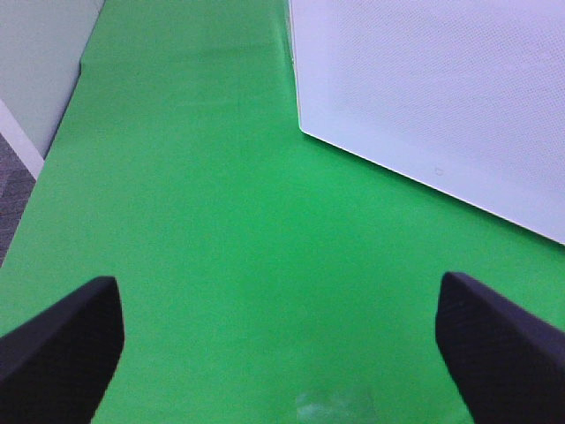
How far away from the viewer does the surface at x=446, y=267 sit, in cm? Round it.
approx. 41 cm

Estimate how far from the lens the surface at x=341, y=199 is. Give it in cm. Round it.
approx. 48 cm

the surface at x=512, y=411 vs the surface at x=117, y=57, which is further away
the surface at x=117, y=57

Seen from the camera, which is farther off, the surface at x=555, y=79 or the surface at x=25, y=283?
the surface at x=25, y=283

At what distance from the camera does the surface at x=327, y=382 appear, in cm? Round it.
approx. 35 cm

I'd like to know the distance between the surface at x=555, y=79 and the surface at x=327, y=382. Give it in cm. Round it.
approx. 27 cm

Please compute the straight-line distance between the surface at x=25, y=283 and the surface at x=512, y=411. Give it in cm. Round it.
approx. 47 cm

